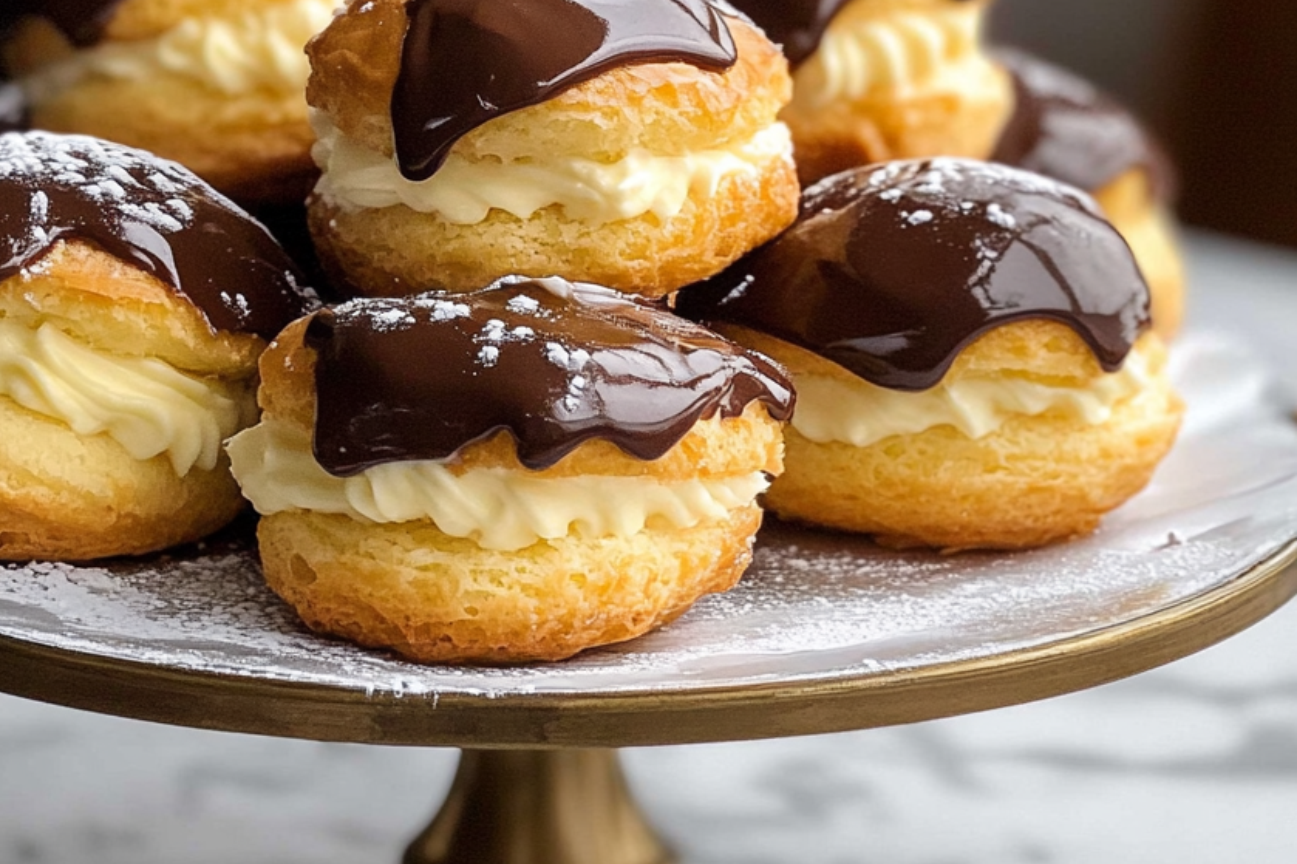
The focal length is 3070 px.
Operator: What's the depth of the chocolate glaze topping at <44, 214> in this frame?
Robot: 17.2 inches
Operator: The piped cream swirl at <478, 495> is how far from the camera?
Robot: 16.0 inches
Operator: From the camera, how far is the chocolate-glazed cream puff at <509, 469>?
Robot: 15.9 inches
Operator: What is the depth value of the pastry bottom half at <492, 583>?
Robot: 16.0 inches
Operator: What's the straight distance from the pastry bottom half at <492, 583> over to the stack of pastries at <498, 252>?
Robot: 2.0 inches
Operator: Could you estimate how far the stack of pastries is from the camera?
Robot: 17.0 inches
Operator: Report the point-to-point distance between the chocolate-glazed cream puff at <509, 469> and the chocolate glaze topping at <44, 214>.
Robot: 3.2 inches
